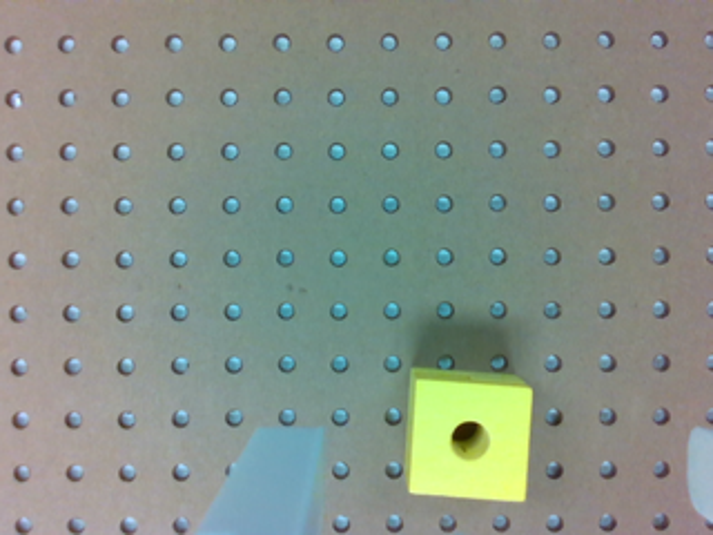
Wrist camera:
Operator: the depth at the yellow cube at <469, 433>? Use cm. Tell me briefly.
Robot: The depth is 31.7 cm.
Operator: Say the depth of pixel <85, 293>. Use cm. Tell me briefly.
Robot: I'd say 32.5 cm.
Operator: please estimate depth for pixel <72, 74>
Use cm. Tell me briefly.
Robot: Looks like 32.3 cm.
Operator: Estimate how far pixel <252, 125> lies from the yellow cube at <469, 433> in the physical scene. Use cm. Tell me briefly.
Robot: 17.6 cm
Operator: What's the z-distance of pixel <150, 43> from the camera? Use cm. Tell me briefly.
Robot: Looks like 32.3 cm.
Operator: How far into the scene is pixel <560, 480>, counting from the camera? Use cm. Tell me briefly.
Robot: Roughly 32.6 cm from the viewpoint.
